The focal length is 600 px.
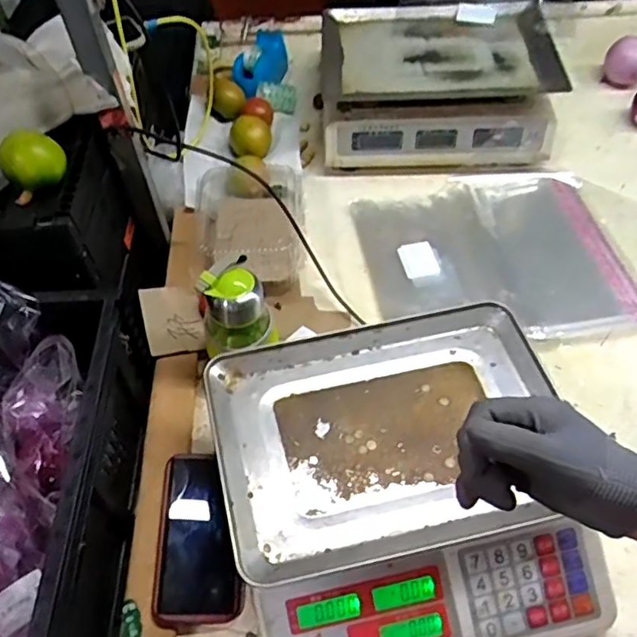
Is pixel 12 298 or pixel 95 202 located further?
pixel 95 202

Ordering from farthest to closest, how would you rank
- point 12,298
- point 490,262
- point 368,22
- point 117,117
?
point 368,22, point 490,262, point 117,117, point 12,298

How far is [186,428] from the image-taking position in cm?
66.8

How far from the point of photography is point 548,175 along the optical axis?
0.93 meters

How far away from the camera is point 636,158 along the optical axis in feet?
3.14

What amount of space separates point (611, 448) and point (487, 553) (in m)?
0.21

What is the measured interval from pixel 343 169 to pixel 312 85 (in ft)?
0.94

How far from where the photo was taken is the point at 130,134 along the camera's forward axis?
705mm

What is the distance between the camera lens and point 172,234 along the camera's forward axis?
864 mm

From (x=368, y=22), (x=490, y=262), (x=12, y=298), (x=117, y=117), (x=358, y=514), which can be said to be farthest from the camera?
(x=368, y=22)

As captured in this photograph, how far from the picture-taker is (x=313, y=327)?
2.582 ft

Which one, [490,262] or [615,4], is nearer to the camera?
[490,262]

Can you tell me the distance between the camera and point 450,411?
0.58m

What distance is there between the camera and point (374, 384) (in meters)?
0.60

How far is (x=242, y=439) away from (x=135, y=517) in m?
0.15

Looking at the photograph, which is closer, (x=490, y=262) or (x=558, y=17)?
(x=490, y=262)

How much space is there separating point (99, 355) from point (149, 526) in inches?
6.99

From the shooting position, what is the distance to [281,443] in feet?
1.82

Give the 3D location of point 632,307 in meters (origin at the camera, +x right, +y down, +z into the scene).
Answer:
(0.399, -0.012, 0.782)

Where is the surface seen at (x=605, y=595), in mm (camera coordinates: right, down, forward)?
(255, 247, 520)

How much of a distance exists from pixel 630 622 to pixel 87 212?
0.68 metres

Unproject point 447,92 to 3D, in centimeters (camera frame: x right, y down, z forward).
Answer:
(18.4, -32.0, 89.8)

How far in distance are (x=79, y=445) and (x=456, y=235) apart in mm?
602
